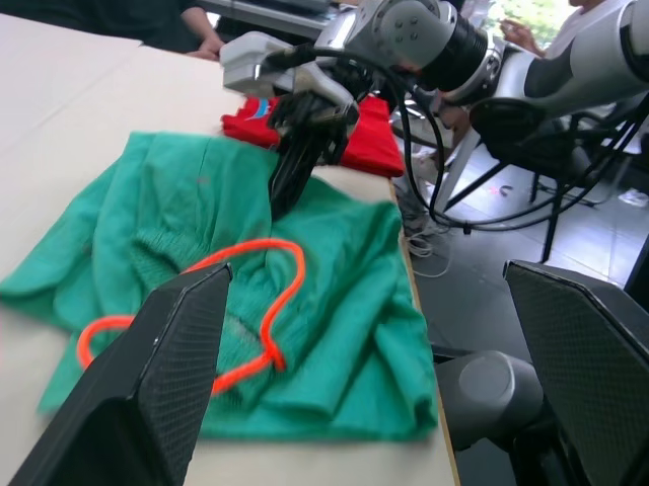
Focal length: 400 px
camera to the shorts at x=335, y=305 distance pls
approx. 26.7 cm

Quick one: depth of the spot at x=217, y=206?
approx. 29.2 cm

What's the distance from my viewpoint to the spot at x=85, y=310?
approx. 23.0 cm

Which of the spot at x=147, y=172 and the spot at x=547, y=323 is at the greater distance from the camera?
the spot at x=147, y=172

What's the distance to the spot at x=295, y=107 from the camera position?
approx. 31.3 cm

Between the spot at x=136, y=173 and the spot at x=21, y=319, what's closest to the camera?
the spot at x=21, y=319

